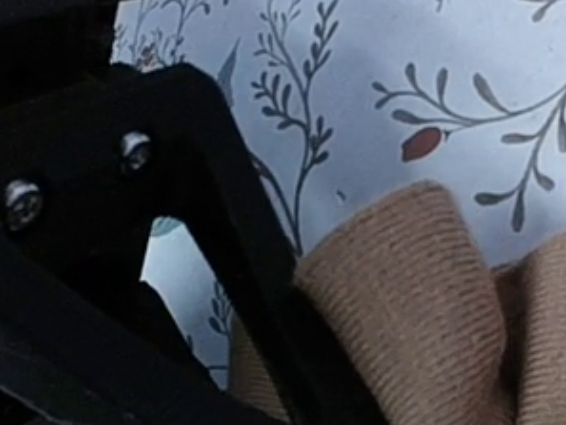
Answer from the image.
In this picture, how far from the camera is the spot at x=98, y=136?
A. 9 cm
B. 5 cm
A
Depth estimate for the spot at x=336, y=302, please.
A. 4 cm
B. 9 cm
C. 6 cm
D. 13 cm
B
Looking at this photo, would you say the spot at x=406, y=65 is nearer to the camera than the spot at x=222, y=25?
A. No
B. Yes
B
